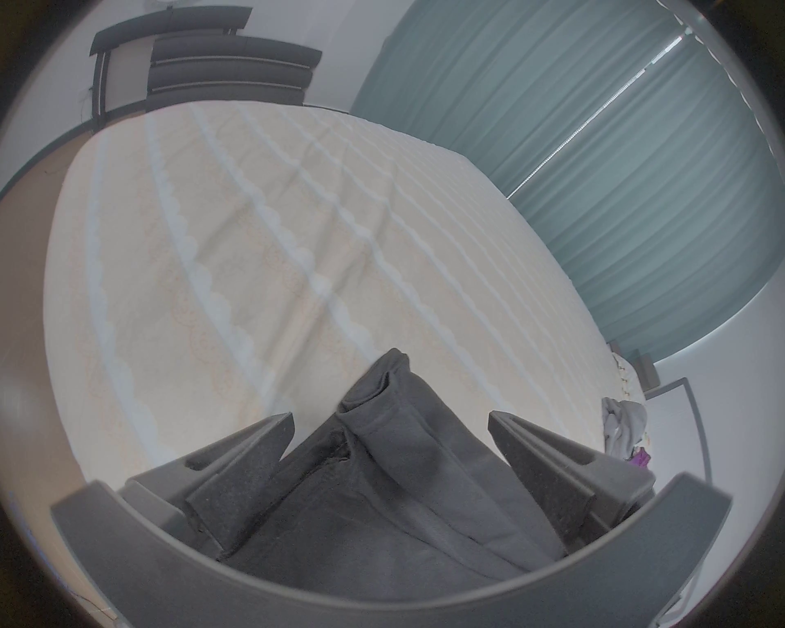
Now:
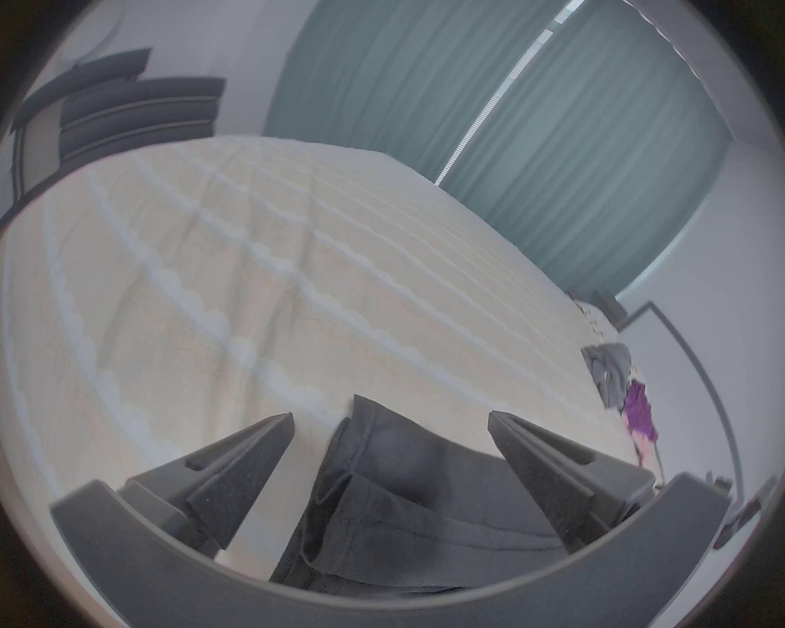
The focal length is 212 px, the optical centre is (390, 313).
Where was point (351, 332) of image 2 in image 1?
[404, 298]
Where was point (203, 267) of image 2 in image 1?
[299, 214]
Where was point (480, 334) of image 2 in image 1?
[509, 341]
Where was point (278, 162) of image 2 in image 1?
[368, 144]
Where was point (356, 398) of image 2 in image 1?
[394, 350]
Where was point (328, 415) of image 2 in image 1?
[371, 351]
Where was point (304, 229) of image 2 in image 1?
[383, 208]
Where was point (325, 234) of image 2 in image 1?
[399, 217]
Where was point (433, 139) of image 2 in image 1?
[514, 153]
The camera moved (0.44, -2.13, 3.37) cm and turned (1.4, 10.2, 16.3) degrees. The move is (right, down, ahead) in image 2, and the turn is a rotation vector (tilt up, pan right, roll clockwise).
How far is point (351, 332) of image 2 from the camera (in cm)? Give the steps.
Match in image 1: (404, 298)
Lens distortion: small
Corrected for the turn = (404, 298) rotated by (-1.4, -10.2, -16.3) degrees = (363, 305)
Shift in y = 305 - 332 = -27 px
Pixels from centre = 305 - 313 = -8 px
Depth = (focal length · move down - pixels from centre · move ahead) / shift = (212 · (-2.13) - (-8) · 3.37) / (-27) = (-451.56 - (-26.96)) / (-27) = -424.6 / (-27) = 15.7 cm
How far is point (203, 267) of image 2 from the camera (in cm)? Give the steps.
Match in image 1: (299, 214)
Lens distortion: too large to triangulate
Depth by eye ≈ 12.7 cm
